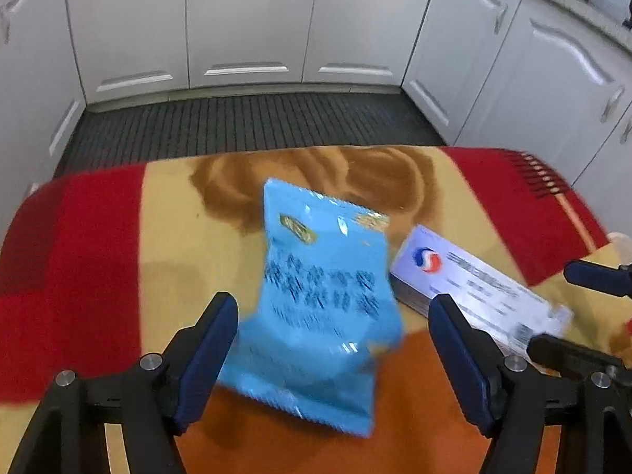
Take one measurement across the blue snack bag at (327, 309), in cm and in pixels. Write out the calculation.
Actual size ≈ 6.0 cm
Endpoints: (260, 293), (401, 327)
Size in pixels = sqrt((401 - 260)^2 + (327 - 293)^2) = 145 px
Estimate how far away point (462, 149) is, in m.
0.30
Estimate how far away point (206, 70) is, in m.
1.07
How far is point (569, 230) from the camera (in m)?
0.26
